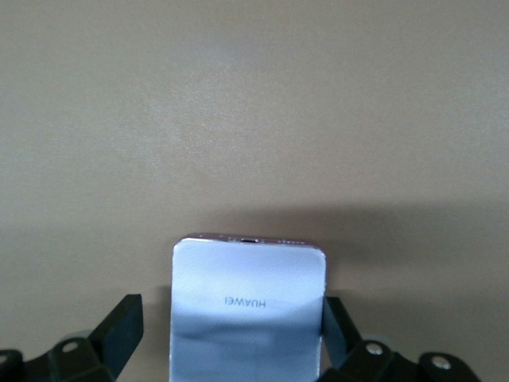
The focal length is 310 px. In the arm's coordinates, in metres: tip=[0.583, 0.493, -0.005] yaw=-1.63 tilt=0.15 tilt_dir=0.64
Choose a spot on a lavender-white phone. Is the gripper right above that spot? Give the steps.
Lavender-white phone: at (247, 306)
Spot straight below the gripper: (236, 304)
Gap right in the image ≈ 0.009 m
Gap up in the image ≈ 0.006 m
Image right, in the arm's axes = (cos(yaw), sin(yaw)) = (cos(-1.63), sin(-1.63)) = (-0.059, -0.998)
Image up, in the arm's axes = (-sin(yaw), cos(yaw)) = (0.998, -0.059)
Move = gap right × image right + gap up × image up = 0.009 × (-0.059, -0.998) + 0.006 × (0.998, -0.059) = (0.005, -0.009) m
New position = tip + move = (0.583, 0.493) + (0.005, -0.009) = (0.588, 0.484) m
Distance to move = √(0.005² + (-0.009)²) = 0.010 m
Lined up (within 0.02 m)? 0.010 < 0.02, so yes
